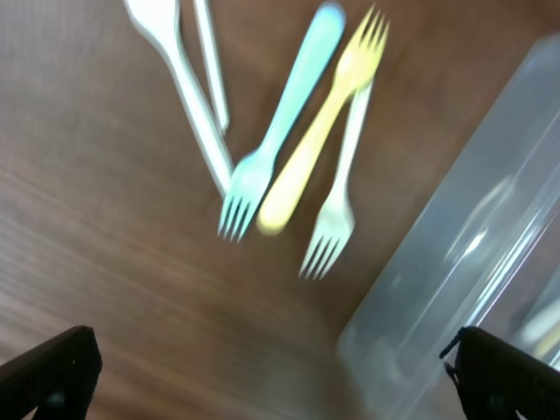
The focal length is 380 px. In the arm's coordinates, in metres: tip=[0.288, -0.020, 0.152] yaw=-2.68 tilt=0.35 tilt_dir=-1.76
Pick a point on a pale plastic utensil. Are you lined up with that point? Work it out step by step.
Pale plastic utensil: at (253, 170)
Spot straight below the gripper: (225, 216)
Error right in the picture ≈ 0.019 m
Error up in the picture ≈ 0.031 m
Picture right, in the arm's axes = (cos(yaw), sin(yaw)) = (cos(-2.68), sin(-2.68)) = (-0.895, -0.445)
Picture up, in the arm's axes = (-sin(yaw), cos(yaw)) = (0.445, -0.895)
Move = error right · picture right + error up · picture up = 0.019 · (-0.895, -0.445) + 0.031 · (0.445, -0.895) = (-0.003, -0.036) m
New position = tip + move = (0.288, -0.020) + (-0.003, -0.036) = (0.285, -0.056) m
Distance to move = √((-0.003)² + (-0.036)²) = 0.036 m
Lined up (within 0.02 m)? 0.036 ≥ 0.02, so no
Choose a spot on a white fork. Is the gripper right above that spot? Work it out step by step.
White fork: at (334, 223)
Spot straight below the gripper: (225, 216)
Error right in the picture ≈ 0.076 m
Error up in the picture ≈ -0.007 m
Picture right, in the arm's axes = (cos(yaw), sin(yaw)) = (cos(-2.68), sin(-2.68)) = (-0.895, -0.445)
Picture up, in the arm's axes = (-sin(yaw), cos(yaw)) = (0.445, -0.895)
Move = error right · picture right + error up · picture up = 0.076 · (-0.895, -0.445) + (-0.007) · (0.445, -0.895) = (-0.071, -0.028) m
New position = tip + move = (0.288, -0.020) + (-0.071, -0.028) = (0.217, -0.048) m
Distance to move = √((-0.071)² + (-0.028)²) = 0.076 m
Lined up (within 0.02 m)? 0.076 ≥ 0.02, so no
